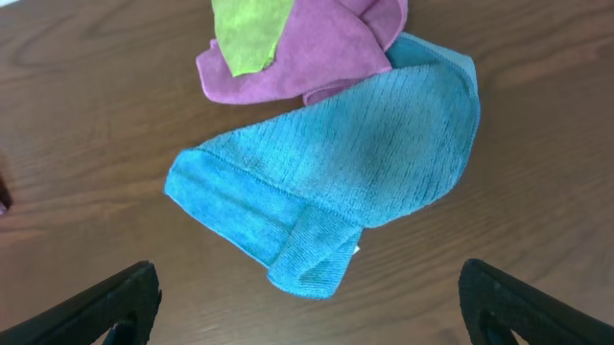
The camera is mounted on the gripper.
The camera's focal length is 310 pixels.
From the hand's current position, the blue cloth at pixel (317,173) is to the right.
Seen from the gripper's frame, the fingertips reach the green cloth at pixel (250,19) by moving 5.7 cm to the left, 8.1 cm up and 28.3 cm forward.
The remaining forward travel before the fingers are even with the blue cloth at pixel (317,173) is 17.8 cm.
